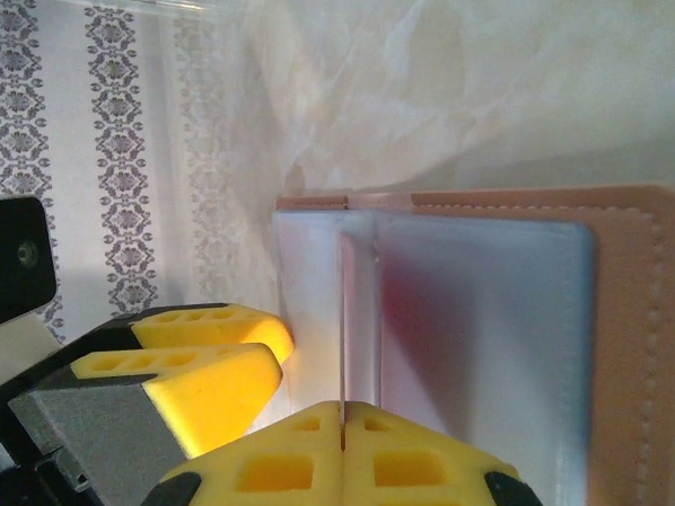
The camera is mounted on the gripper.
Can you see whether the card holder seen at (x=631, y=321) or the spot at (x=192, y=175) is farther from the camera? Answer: spot at (x=192, y=175)
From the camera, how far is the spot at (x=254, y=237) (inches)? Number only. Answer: 10.2
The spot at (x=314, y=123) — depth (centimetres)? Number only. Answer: 16.7
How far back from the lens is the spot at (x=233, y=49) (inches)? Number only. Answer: 10.6
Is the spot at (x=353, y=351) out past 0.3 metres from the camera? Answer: no
